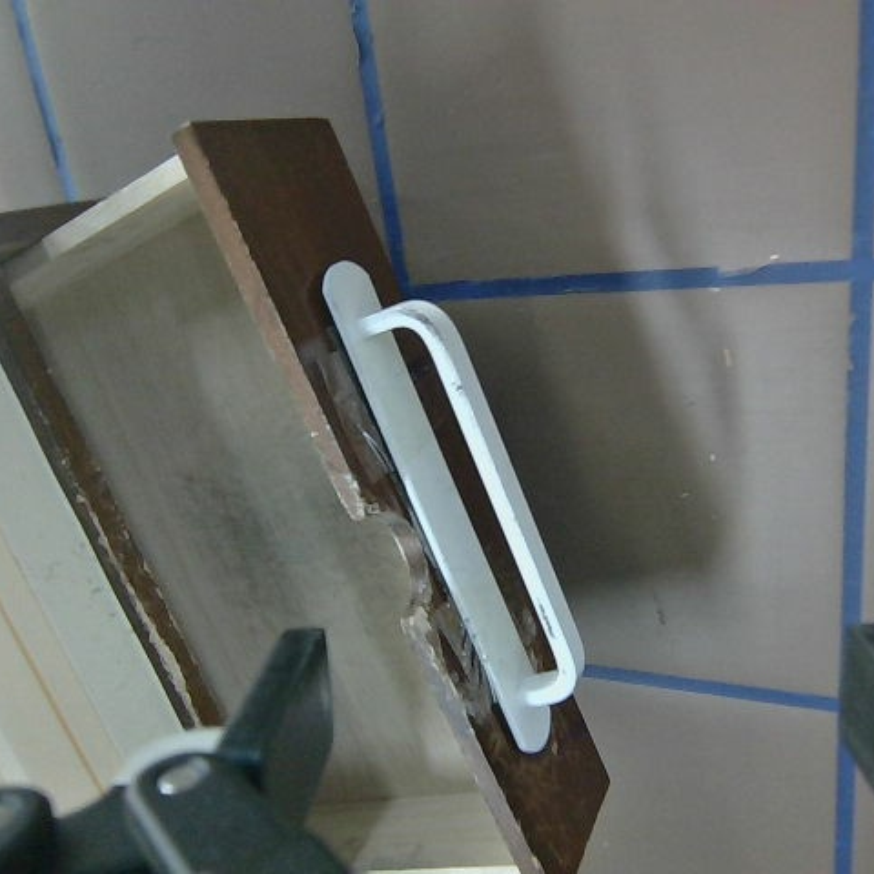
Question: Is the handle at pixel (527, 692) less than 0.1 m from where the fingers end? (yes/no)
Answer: no

